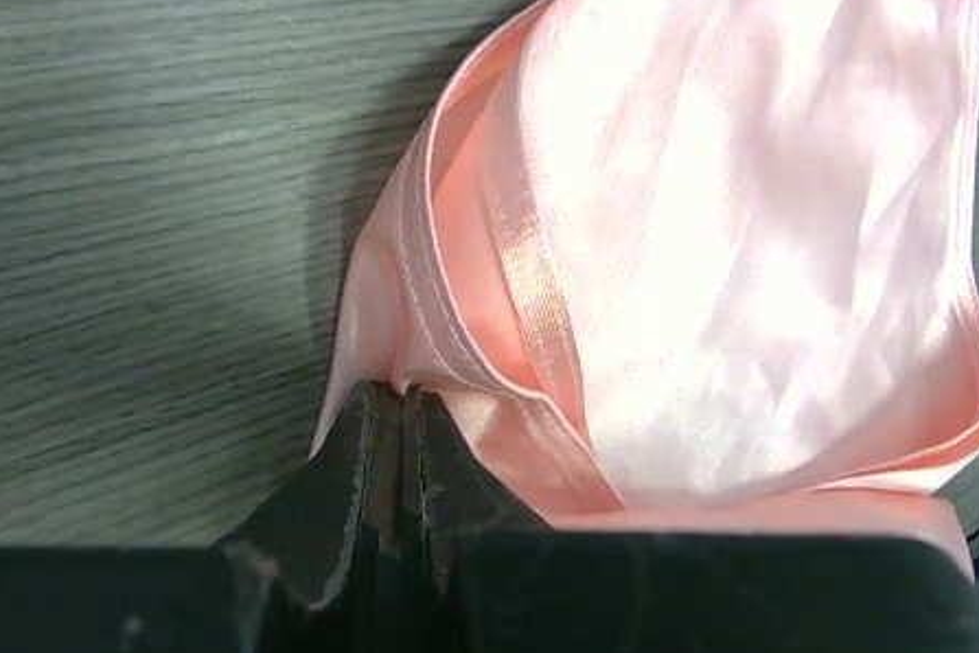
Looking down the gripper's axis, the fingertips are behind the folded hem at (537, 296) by 25 mm.
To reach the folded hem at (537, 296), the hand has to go right.
